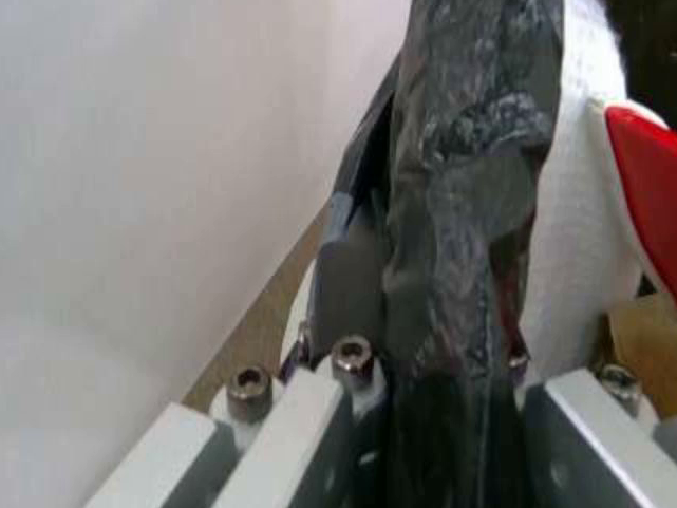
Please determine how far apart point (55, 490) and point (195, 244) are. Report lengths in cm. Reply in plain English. Straight line: 17 centimetres.
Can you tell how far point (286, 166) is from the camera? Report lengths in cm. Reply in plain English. Approximately 48 centimetres.
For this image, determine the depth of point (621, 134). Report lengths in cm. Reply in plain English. That's 13 centimetres.
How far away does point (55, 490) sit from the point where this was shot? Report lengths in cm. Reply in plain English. 39 centimetres, roughly.
